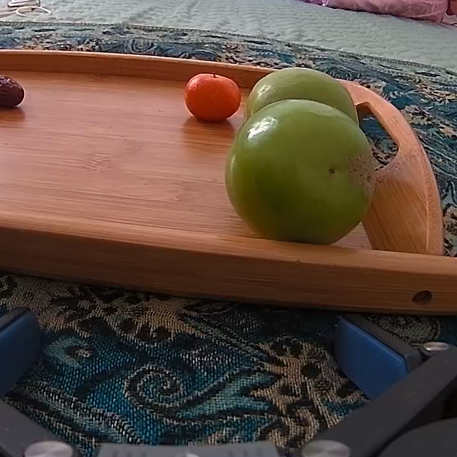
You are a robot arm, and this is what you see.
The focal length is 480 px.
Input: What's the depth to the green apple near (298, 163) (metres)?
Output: Roughly 0.158 m.
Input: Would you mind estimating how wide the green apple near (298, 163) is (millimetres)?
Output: Somewhere near 54 mm.
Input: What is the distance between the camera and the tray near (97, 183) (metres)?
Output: The camera is 0.227 m from the tray near (97, 183).
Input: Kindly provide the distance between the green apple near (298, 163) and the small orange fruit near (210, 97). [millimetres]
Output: Approximately 149 mm.
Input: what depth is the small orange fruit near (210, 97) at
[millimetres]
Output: 295 mm or so.
